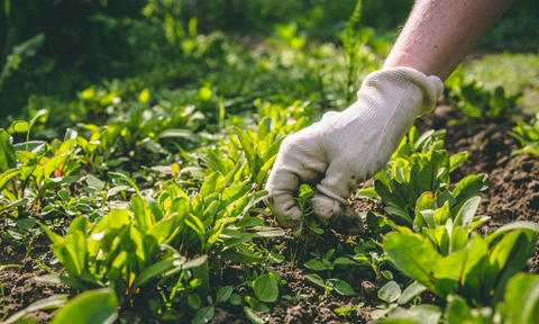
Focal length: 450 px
Input: please estimate depth for the glove cuff at pixel (408, 83)
Output: 44.1 centimeters from the camera.
Input: How much is the distance from the small plant at pixel (327, 262) to the broad green leaf at pixel (509, 259)?
Output: Just about 15.2 centimeters.
